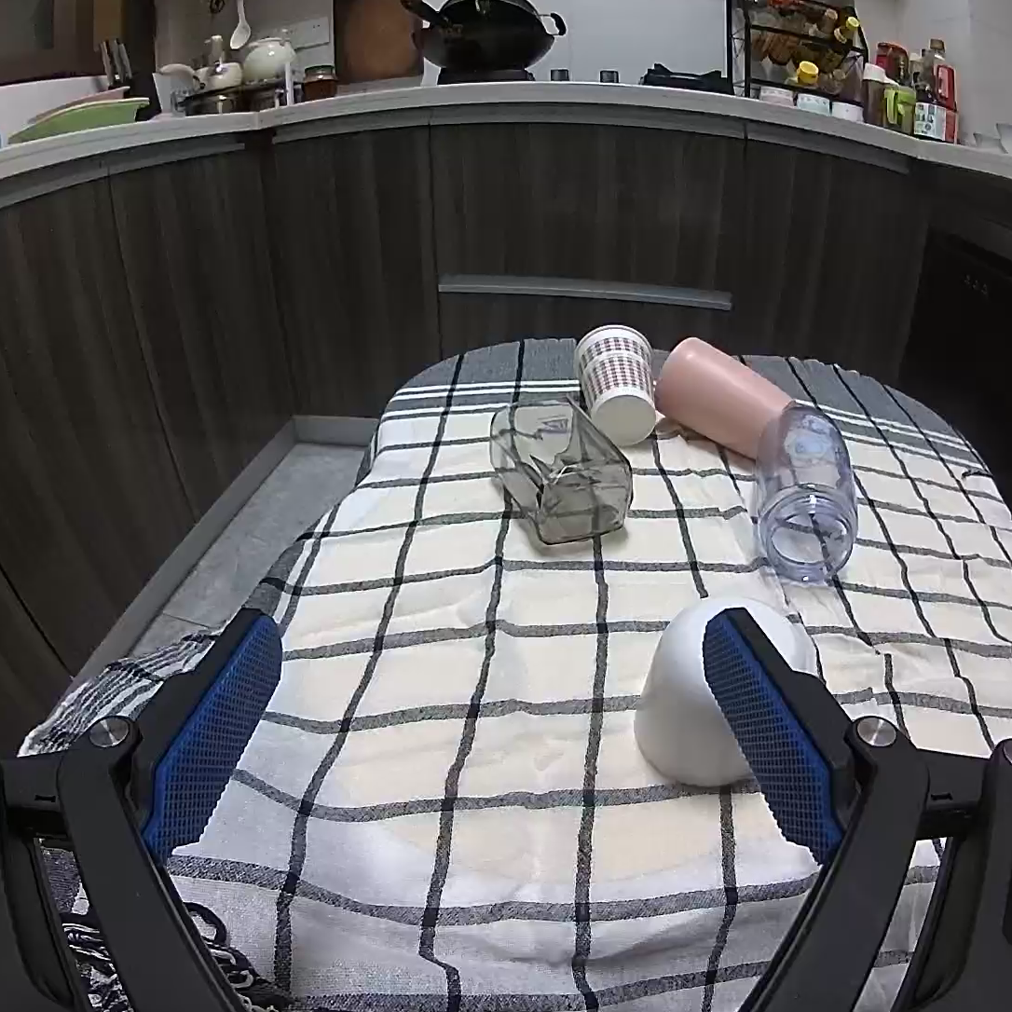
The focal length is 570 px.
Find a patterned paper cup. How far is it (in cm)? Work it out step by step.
Pixel: (617, 379)
Edges: (581, 392), (653, 381)
Span in the image = √((653 - 581)² + (392 - 381)²) = 73 px
Actual span ≈ 5.9 cm
Depth = focal length · actual span / span in the image = 570 · 5.9 / 73 = 46.1 cm
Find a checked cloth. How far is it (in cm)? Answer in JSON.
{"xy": [481, 663], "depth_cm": 27.5}
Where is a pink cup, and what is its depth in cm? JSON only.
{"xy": [717, 389], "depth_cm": 43.0}
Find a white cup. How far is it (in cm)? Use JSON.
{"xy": [684, 712], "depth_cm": 19.4}
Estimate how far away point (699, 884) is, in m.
0.168
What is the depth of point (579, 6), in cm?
120.2
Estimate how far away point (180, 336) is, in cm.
89.7
